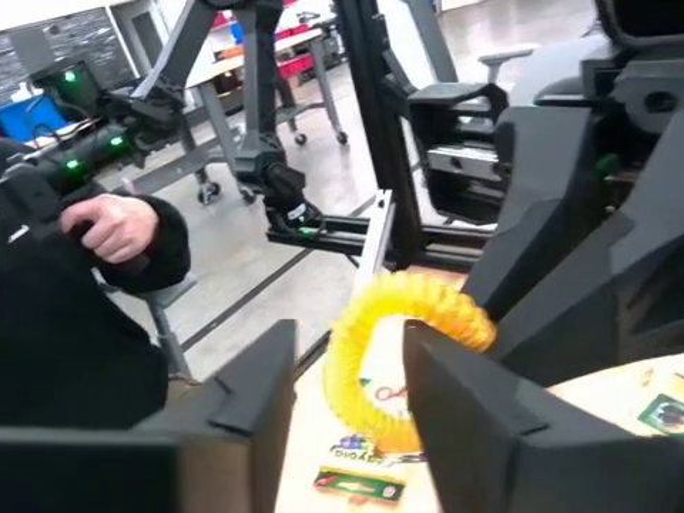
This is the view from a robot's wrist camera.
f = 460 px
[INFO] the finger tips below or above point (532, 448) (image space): above
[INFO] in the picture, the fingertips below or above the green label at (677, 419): above
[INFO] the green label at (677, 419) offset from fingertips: 24 cm right, then 16 cm down, then 16 cm forward
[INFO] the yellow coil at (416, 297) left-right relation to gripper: right
